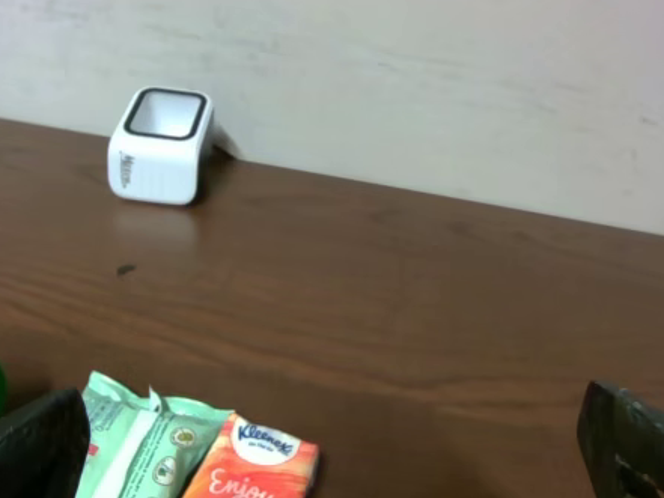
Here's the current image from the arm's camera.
What's the range from the camera to point (261, 334) (centimetres)? Round it.
35 cm.
Quick one: depth of point (127, 443) (centimetres)? Round it.
23 cm.
Distance of point (455, 372) from the lens (centimetres)? Round it.
35 cm.
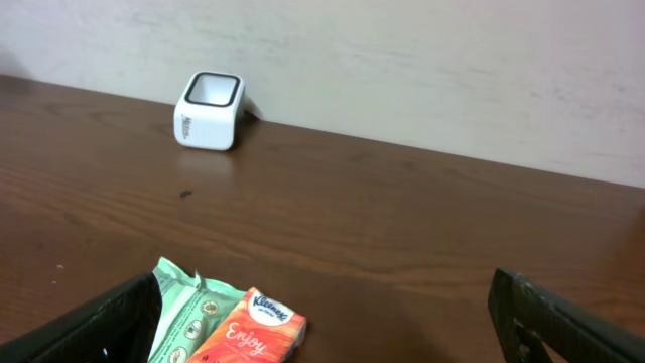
What's the range from the camera to point (109, 63) (centimetres)? Round it.
61 cm.
Quick one: depth of point (495, 105) (centimetres)? Round it.
53 cm.
Distance of point (459, 41) from the lens (centimetres)? Round it.
50 cm.
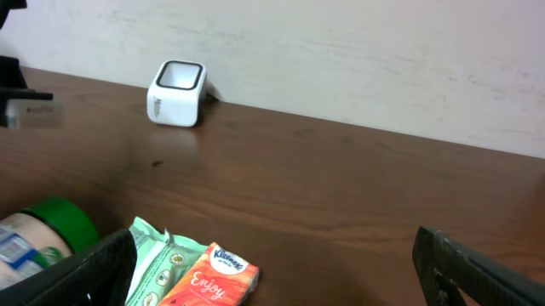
What's the range from the camera to point (330, 204) (centimetres)? Round it.
37 cm.
Quick one: depth of point (81, 217) (centimetres)? Round it.
23 cm.
Distance of point (73, 264) from the lens (centimetres)? Round it.
7 cm.
